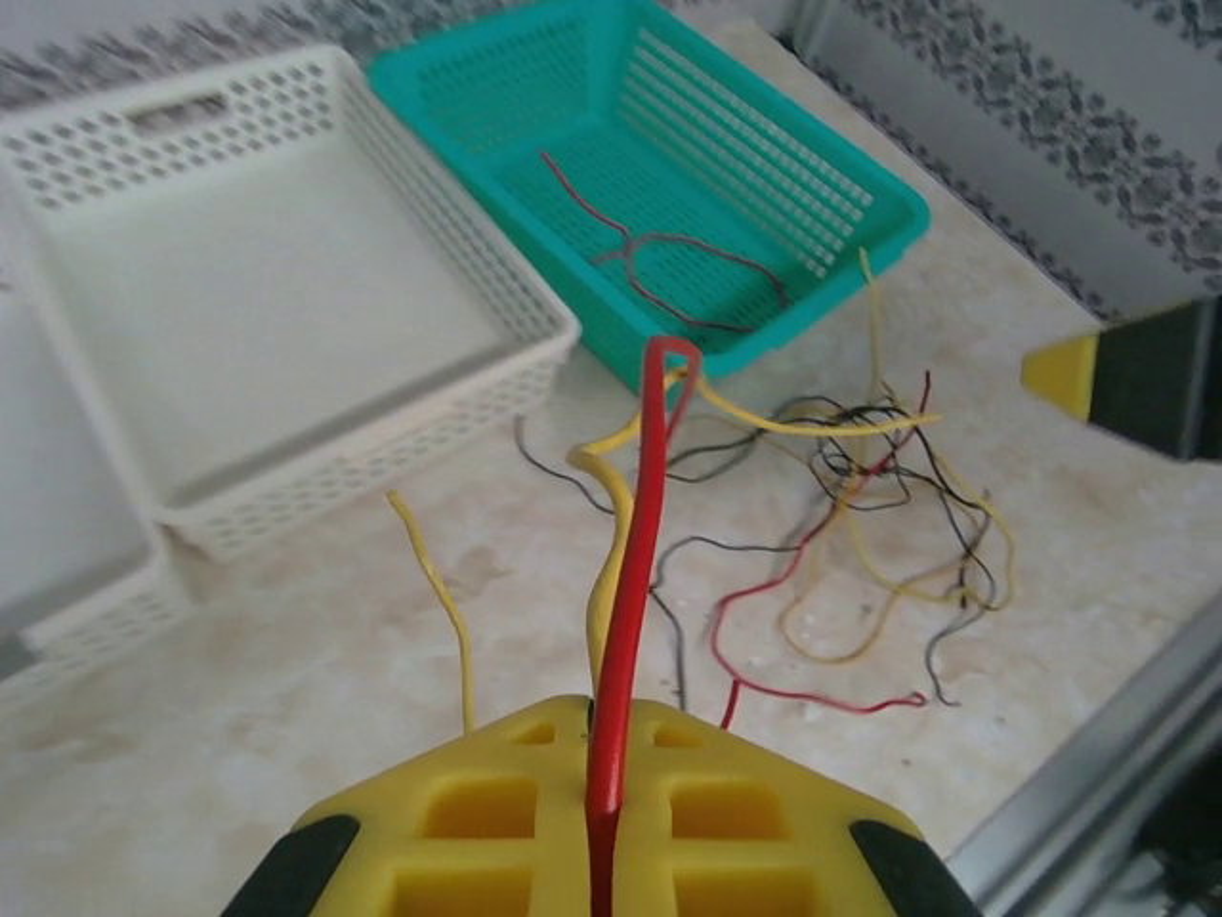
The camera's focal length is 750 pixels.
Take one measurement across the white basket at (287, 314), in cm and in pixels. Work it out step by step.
Real size ≈ 25.9 cm
Edges: (67, 367), (447, 172)
Size in the image = √((447 − 67)² + (367 − 172)²) = 427 px
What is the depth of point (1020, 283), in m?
0.67
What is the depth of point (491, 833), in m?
0.07
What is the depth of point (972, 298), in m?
0.65
